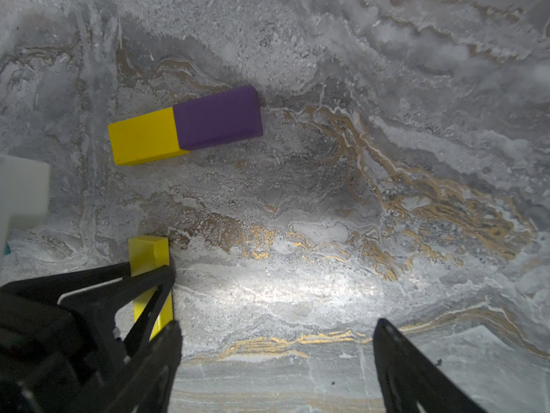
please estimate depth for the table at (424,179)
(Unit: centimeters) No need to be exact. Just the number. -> 15
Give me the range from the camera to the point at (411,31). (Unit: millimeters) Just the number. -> 142
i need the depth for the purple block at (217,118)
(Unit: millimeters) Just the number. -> 159
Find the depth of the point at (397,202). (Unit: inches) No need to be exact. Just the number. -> 6
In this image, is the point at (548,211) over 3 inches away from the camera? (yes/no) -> Yes
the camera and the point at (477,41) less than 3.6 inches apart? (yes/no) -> No
